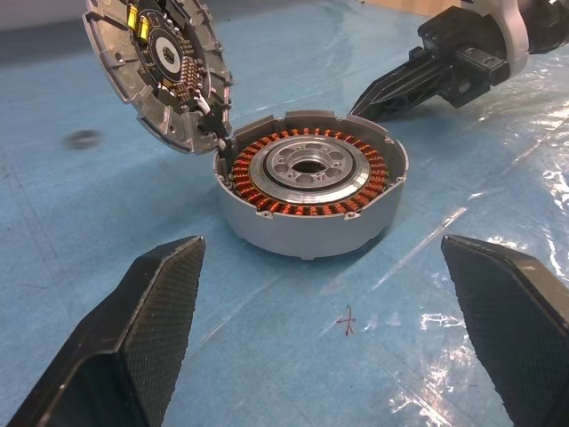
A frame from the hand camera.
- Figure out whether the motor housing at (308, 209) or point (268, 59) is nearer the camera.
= motor housing at (308, 209)
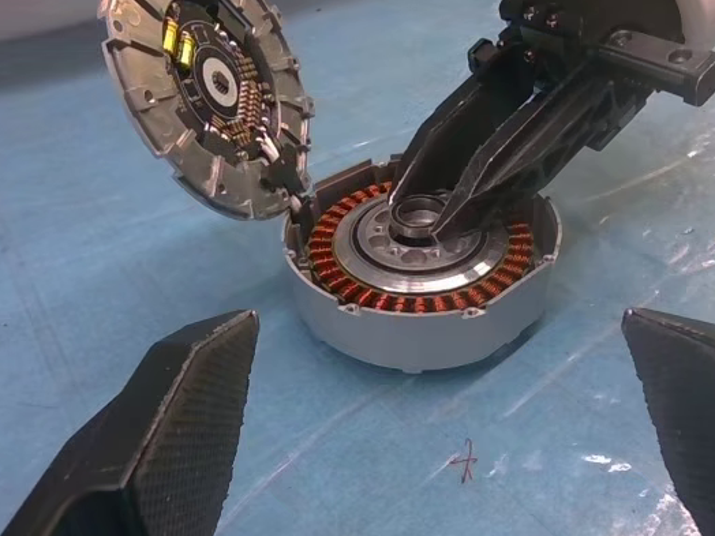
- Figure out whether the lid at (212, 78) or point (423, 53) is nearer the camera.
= lid at (212, 78)
